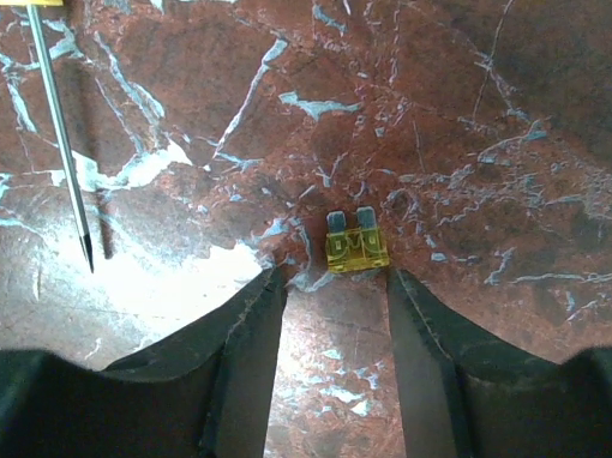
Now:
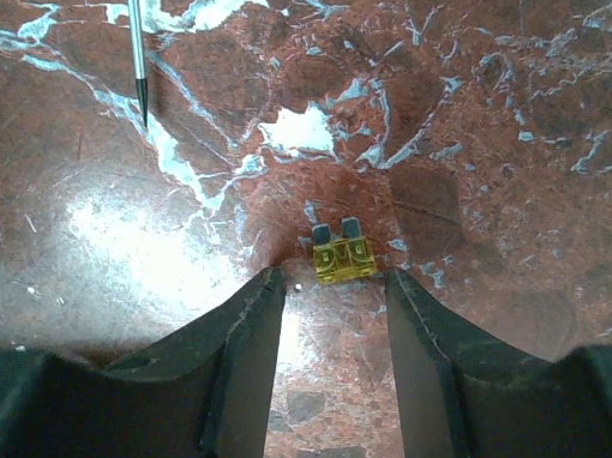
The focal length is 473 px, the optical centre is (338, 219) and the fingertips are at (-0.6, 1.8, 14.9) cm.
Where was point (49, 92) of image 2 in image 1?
[8, 244]
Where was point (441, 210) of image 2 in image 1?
[367, 323]
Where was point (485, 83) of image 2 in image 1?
[394, 214]
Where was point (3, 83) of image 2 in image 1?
out of view
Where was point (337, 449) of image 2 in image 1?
out of view
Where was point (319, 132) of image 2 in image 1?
[249, 264]
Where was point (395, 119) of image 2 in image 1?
[316, 249]
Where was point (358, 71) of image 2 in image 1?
[277, 212]
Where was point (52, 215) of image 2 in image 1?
[19, 342]
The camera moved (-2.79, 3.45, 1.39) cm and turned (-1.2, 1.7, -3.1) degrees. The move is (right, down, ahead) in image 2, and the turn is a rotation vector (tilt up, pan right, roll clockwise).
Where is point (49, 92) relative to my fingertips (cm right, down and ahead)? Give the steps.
Same point in image 1: (8, 244)
Lens distortion: small
With the camera's turn undone = (8, 244) rotated by (1.2, -1.7, 3.1) degrees = (-14, 216)
Parallax in y = 216 - 92 = 124 px
Pixels from centre = 216 - 219 = -3 px
Depth = (focal length * move down - pixels from centre * move ahead) / parallax = (473 * 3.45 - (-3) * 1.39) / 124 = (1631.85 - (-4.17)) / 124 = 1636.02 / 124 = 13.2 cm
Right of the camera = (x - centre x) * depth / focal length = (49 - 338) * 13.2 / 473 = -8.1 cm
Down from the camera = (y - centre y) * depth / focal length = (92 - 219) * 13.2 / 473 = -3.5 cm
Offset = (right, down, depth) - fingertips = (-8.1, -3.5, 13.2) - (-0.6, 1.8, 14.9) = (-7.5, -5.3, -1.7) cm
Would closing now pinch that exact spot? no
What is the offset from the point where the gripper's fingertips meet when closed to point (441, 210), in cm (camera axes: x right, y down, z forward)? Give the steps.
Same point in image 1: (367, 323)
Lens distortion: small
With the camera's turn undone = (367, 323) rotated by (1.2, -1.7, 3.1) degrees = (347, 314)
Parallax in y = 314 - 210 = 104 px
Pixels from centre = 314 - 219 = 95 px
Depth = (focal length * move down - pixels from centre * move ahead) / parallax = (473 * 3.45 - 95 * 1.39) / 104 = (1631.85 - 132.05) / 104 = 1499.8 / 104 = 14.4 cm
Right of the camera = (x - centre x) * depth / focal length = (441 - 338) * 14.4 / 473 = 3.1 cm
Down from the camera = (y - centre y) * depth / focal length = (210 - 219) * 14.4 / 473 = -0.3 cm
Offset = (right, down, depth) - fingertips = (3.1, -0.3, 14.4) - (-0.6, 1.8, 14.9) = (3.7, -2.1, -0.5) cm
Would closing now pinch that exact spot? maybe
